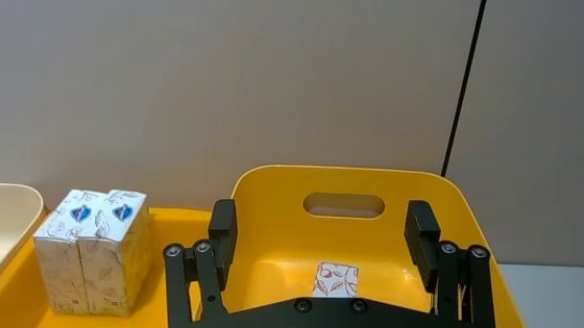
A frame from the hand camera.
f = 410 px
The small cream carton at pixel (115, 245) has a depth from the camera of 0.325 m.
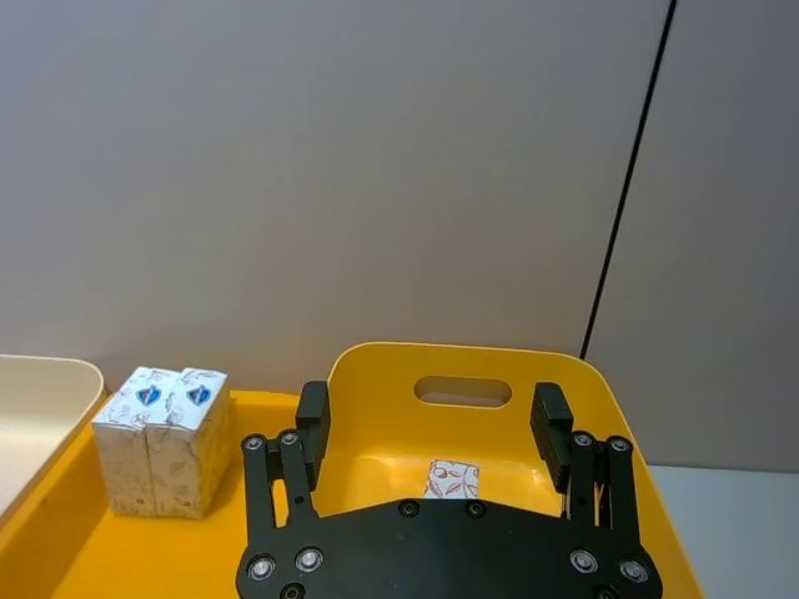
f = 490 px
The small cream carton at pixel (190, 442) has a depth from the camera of 0.329 m.
